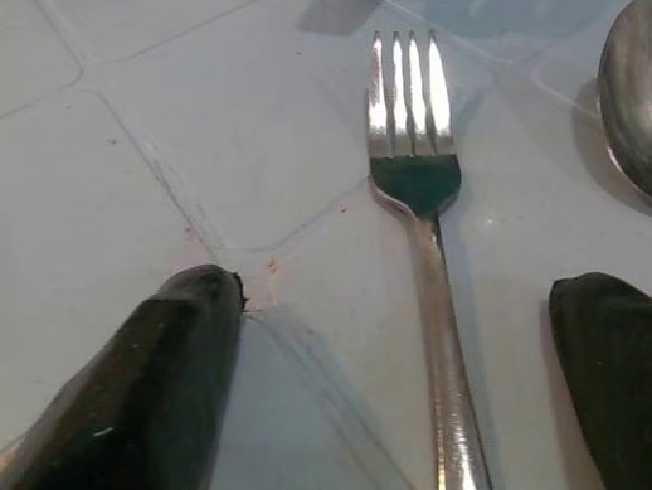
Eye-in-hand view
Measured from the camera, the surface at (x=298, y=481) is 8.6 centimetres away.
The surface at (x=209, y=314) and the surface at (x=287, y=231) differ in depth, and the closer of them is the surface at (x=209, y=314).
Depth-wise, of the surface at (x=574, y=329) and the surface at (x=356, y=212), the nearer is the surface at (x=574, y=329).
